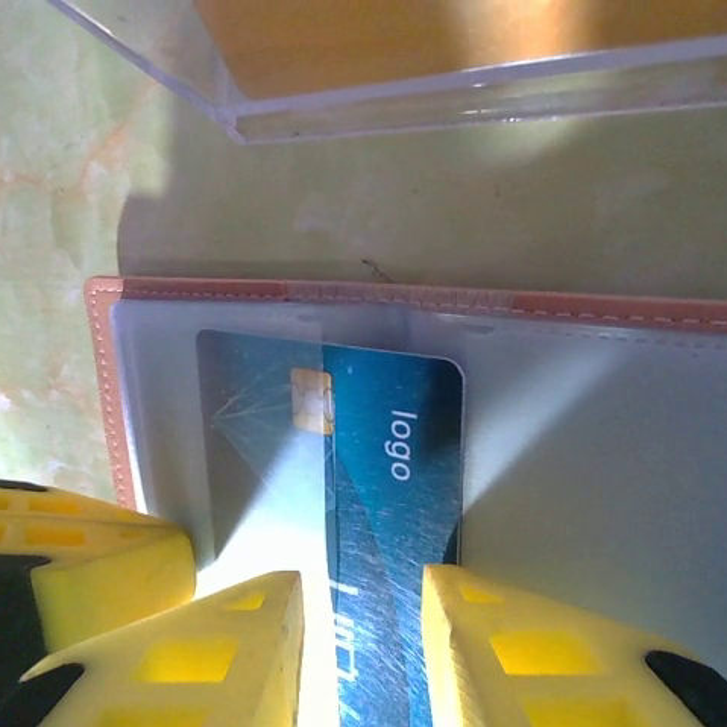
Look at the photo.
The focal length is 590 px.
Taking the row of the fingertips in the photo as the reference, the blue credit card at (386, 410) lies above it.
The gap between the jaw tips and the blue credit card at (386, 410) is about 3 centimeters.
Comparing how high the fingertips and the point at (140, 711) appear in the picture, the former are higher.
